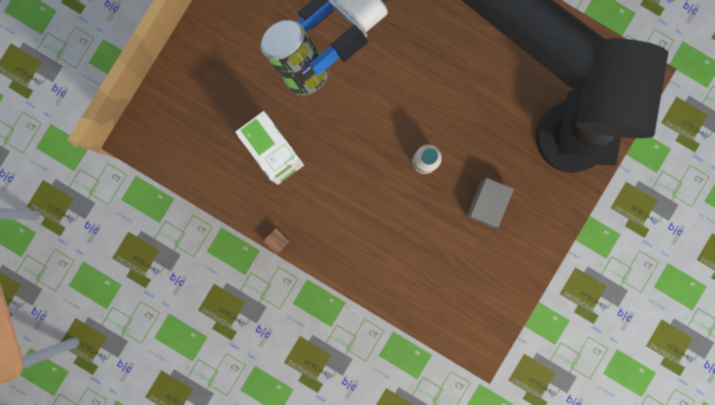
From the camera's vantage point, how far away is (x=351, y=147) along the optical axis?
5.840 feet

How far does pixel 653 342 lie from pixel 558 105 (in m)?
1.090

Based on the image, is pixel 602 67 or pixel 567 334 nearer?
pixel 602 67

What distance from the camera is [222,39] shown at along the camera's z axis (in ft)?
5.860

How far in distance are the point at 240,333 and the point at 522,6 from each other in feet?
4.979

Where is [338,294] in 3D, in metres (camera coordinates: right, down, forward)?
(-0.054, 0.261, 2.549)

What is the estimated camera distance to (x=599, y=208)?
2.561m

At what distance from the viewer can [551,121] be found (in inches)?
68.84

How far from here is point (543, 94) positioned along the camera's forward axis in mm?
1786

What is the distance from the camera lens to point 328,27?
1788 millimetres

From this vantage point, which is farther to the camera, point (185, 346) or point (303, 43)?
point (185, 346)

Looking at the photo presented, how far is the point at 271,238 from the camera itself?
1.736 m

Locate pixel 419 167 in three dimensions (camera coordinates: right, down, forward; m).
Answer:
(0.118, -0.067, 1.698)

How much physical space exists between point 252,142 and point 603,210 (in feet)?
4.310

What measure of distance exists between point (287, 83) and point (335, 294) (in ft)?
3.929

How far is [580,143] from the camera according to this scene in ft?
5.176

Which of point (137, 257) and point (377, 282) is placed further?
point (137, 257)
